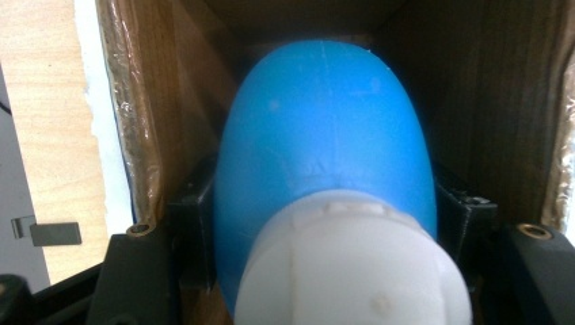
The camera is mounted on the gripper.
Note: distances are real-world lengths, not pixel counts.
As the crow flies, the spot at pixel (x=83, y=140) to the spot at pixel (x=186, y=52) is 20.9 cm.
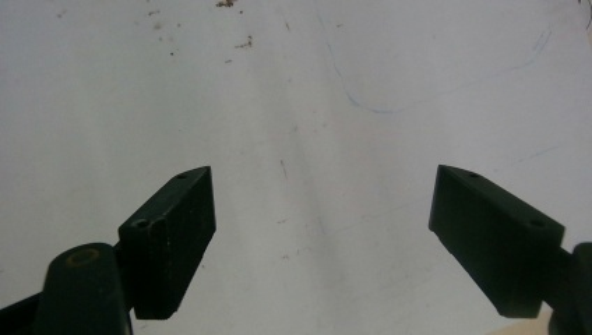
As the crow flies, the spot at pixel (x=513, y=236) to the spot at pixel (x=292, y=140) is 17.2 cm.
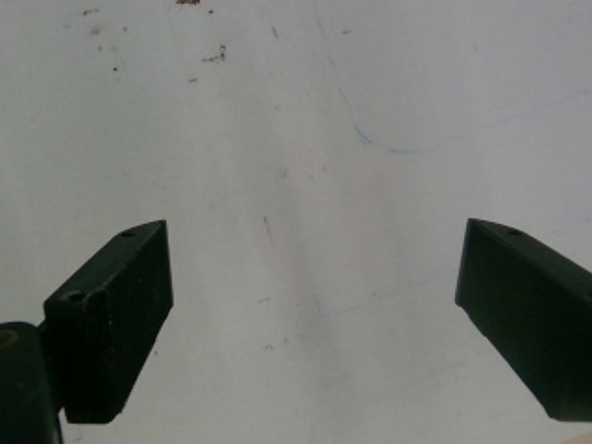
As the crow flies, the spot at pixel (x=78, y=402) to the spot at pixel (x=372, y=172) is 18.7 cm.
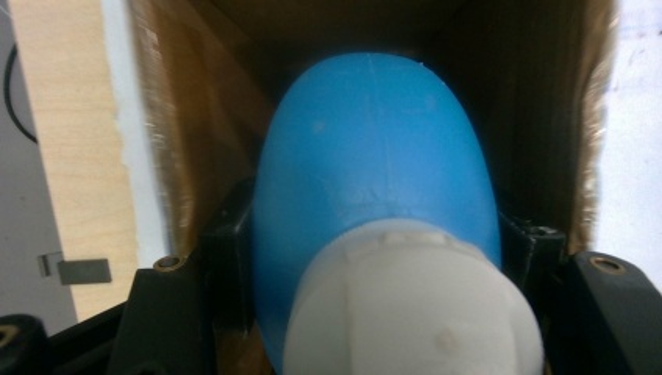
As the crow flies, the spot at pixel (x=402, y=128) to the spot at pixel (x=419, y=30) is 11.4 cm.
